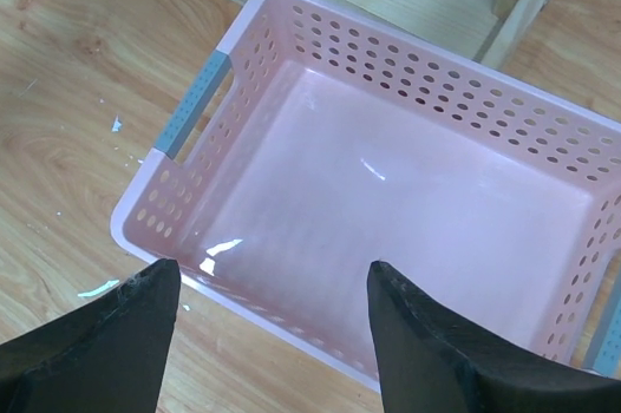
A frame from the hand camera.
Measured at the fingertips, my distance to the pink perforated plastic basket at (458, 103) is 26.4 cm.
